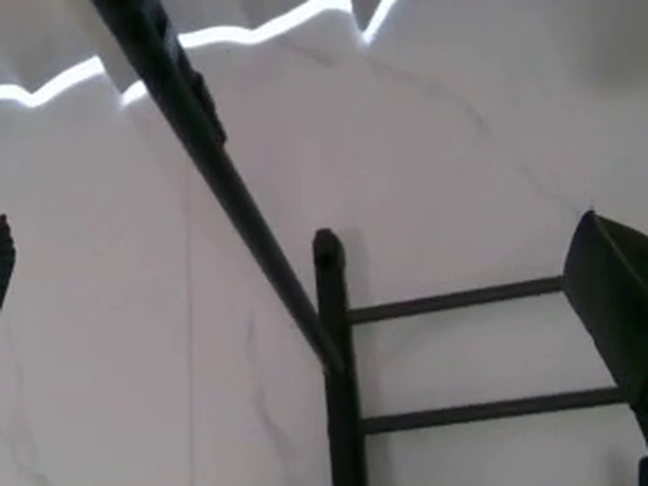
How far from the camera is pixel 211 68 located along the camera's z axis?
48.61 inches

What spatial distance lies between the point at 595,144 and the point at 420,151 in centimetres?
22.4

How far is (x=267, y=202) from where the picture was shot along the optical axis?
1.06 m

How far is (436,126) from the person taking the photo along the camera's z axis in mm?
1077

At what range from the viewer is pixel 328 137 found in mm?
1106

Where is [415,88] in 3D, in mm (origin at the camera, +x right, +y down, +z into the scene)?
(133, -228, 1117)

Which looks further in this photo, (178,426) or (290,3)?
(290,3)

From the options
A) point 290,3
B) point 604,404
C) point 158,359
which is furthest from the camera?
point 290,3

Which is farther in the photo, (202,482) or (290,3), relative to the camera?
(290,3)

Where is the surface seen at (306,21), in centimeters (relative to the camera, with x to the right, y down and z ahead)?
(-3.3, -37.1, 124.3)

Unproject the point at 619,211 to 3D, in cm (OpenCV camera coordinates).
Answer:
(35.1, -3.6, 92.7)

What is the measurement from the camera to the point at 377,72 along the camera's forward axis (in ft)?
3.77

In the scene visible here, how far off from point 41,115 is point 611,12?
0.93 m

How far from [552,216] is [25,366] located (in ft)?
2.44

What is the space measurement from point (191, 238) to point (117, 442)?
0.31 meters

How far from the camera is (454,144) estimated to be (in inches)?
41.52

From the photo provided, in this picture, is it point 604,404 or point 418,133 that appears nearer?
point 604,404

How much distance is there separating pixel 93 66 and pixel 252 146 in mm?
380

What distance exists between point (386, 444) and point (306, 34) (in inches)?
27.46

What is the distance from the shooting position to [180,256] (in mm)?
1048

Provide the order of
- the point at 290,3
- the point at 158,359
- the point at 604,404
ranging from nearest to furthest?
the point at 604,404, the point at 158,359, the point at 290,3

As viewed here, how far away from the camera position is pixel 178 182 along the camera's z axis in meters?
1.12

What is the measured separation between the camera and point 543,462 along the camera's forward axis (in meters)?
0.81
